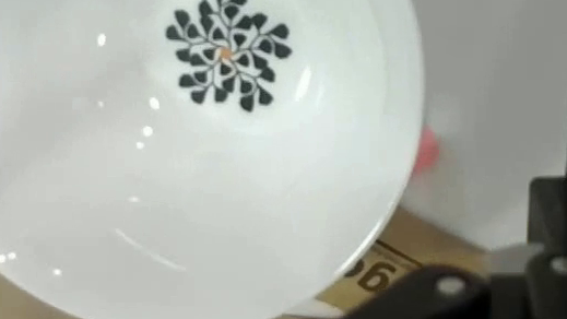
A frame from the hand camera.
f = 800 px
distance from camera to pixel (298,7) - 10.6 in
the bowl near (101,185) depth - 10.8 in
pixel (195,103) vs pixel (533,295) nearer - pixel (533,295)
pixel (169,118) depth estimate - 11.4 in
pixel (298,7) ↔ the bowl near (101,185) distance - 3.4 in
pixel (152,293) depth (from camera) - 9.9 in
sensor-to-pixel (370,82) distance - 9.4 in
pixel (28,161) depth estimate - 10.4 in
